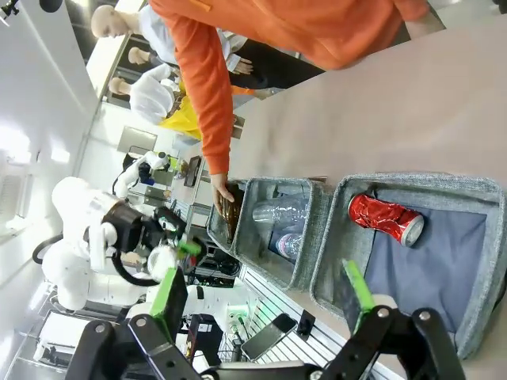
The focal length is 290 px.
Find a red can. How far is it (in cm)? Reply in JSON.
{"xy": [393, 219], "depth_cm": 38.2}
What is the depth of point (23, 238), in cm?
261.3
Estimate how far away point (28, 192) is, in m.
2.537
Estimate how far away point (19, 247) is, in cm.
250.2
